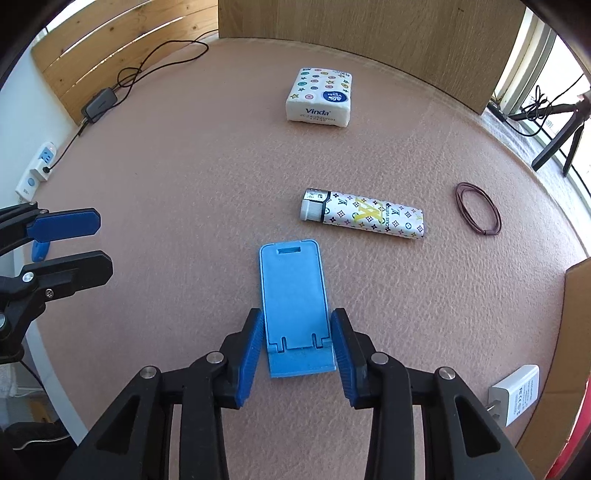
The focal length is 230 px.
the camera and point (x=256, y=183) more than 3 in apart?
Yes
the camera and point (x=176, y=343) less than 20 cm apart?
Yes
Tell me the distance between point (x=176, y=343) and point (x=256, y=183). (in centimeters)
Around 12.4 cm
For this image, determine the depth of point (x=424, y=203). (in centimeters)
Around 15.0 cm
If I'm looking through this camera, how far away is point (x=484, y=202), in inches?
Around 5.9 in
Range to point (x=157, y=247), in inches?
Around 5.7 in
